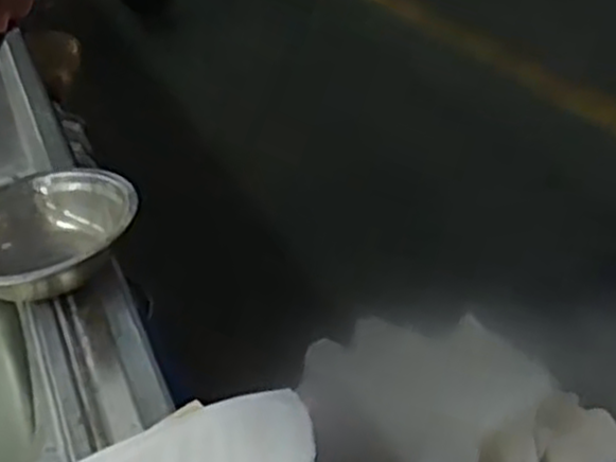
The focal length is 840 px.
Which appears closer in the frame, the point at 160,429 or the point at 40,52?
the point at 160,429

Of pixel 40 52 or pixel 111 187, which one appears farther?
pixel 40 52

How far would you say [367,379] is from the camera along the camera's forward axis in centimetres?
108.0

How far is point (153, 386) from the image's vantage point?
573 millimetres

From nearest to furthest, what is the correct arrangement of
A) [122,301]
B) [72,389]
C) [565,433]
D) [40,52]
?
[72,389]
[122,301]
[565,433]
[40,52]

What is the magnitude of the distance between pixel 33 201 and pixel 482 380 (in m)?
0.628

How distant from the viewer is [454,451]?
3.593 ft

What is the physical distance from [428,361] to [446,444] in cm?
11.1

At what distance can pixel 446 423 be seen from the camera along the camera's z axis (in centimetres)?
108.7

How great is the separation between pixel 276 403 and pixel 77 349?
179 mm

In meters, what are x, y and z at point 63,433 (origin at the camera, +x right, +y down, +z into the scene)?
(-0.163, 0.135, 0.552)

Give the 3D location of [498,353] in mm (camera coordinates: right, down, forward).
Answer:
(247, 158, 1090)

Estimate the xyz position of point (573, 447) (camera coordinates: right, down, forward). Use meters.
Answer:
(0.319, 0.262, 1.019)

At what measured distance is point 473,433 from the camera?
1.086 meters

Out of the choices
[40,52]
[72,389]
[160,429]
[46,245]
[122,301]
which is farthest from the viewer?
[40,52]

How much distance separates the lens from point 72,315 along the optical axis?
26.17 inches

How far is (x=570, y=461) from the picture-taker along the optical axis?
1.014 metres

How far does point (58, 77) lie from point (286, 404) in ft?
5.025

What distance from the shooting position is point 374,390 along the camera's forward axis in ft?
3.555

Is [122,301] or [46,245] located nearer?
[122,301]

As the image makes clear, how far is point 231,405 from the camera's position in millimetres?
530

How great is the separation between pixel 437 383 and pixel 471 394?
1.78 inches

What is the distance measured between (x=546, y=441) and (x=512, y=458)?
47 millimetres
